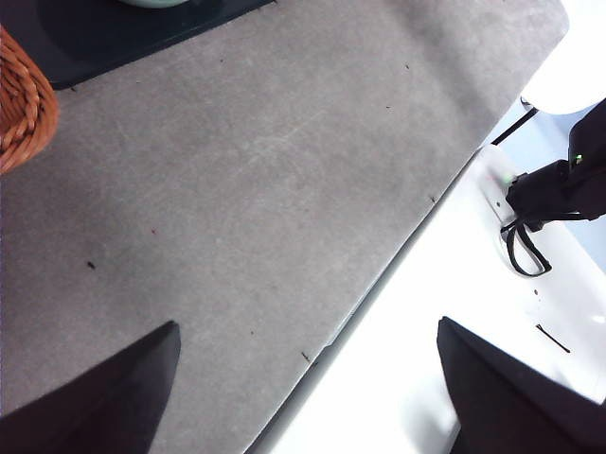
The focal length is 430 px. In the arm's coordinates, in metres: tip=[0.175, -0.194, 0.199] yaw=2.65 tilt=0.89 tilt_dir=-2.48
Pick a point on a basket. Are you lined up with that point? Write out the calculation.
Basket: at (28, 101)
Where the gripper would land if it went straight down: (182, 383)
Gap right in the picture: about -0.106 m
Gap up in the picture: about 0.125 m
Picture right, in the arm's axes = (cos(yaw), sin(yaw)) = (cos(2.65), sin(2.65)) = (-0.882, 0.472)
Picture up, in the arm's axes = (-sin(yaw), cos(yaw)) = (-0.472, -0.882)
Move = gap right * picture right + gap up * picture up = -0.106 * (-0.882, 0.472) + 0.125 * (-0.472, -0.882) = (0.034, -0.160) m
Target = tip + move = (0.175, -0.194) + (0.034, -0.160) = (0.209, -0.354) m
Length of the move = sqrt(0.034^2 + (-0.160)^2) = 0.164 m
Lined up (within 0.02 m)? 0.164 >= 0.02, so no
